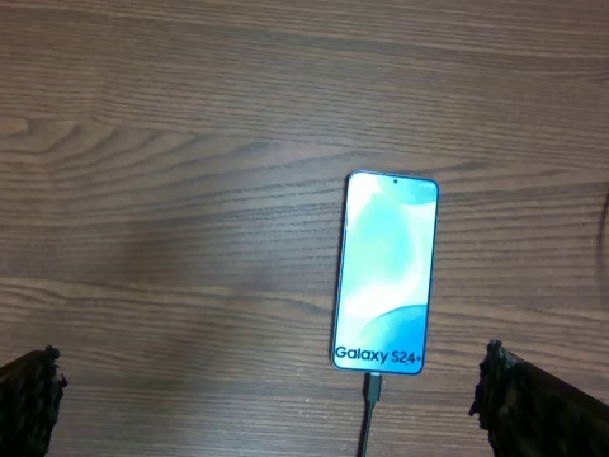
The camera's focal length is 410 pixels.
> Where does the phone near (x=391, y=202) sit laterally compared with the fingertips in millimeters?
108 mm to the right, more or less.
> What depth does the camera see the phone near (x=391, y=202) at in millimeters?
Its depth is about 329 mm.
